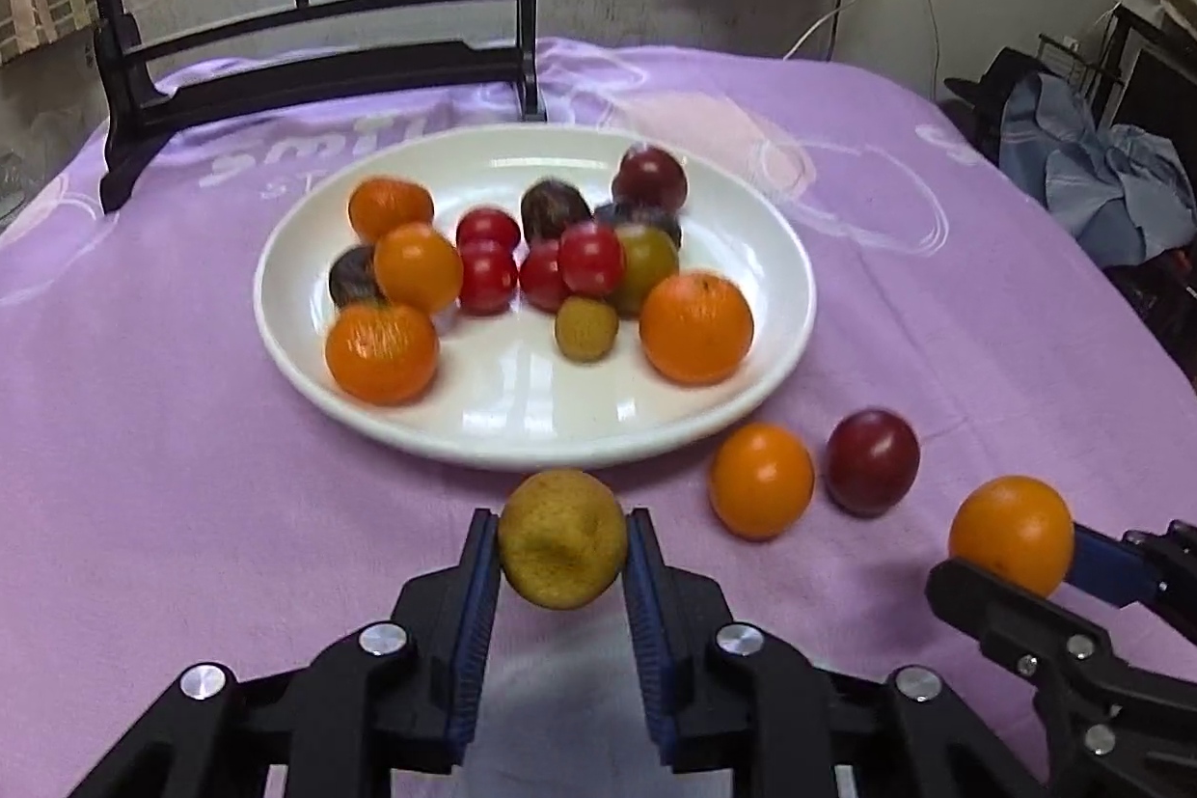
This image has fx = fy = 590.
If objects in the photo were listed from top to bottom, which of the orange fruit at 698,324 or the yellow-green fruit at 564,524 would come later? Answer in JSON. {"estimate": "the yellow-green fruit"}
To group a napkin with the black framed stand at 146,115, which side of the photo, right or left, should it be placed on? Answer in JSON. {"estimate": "left"}
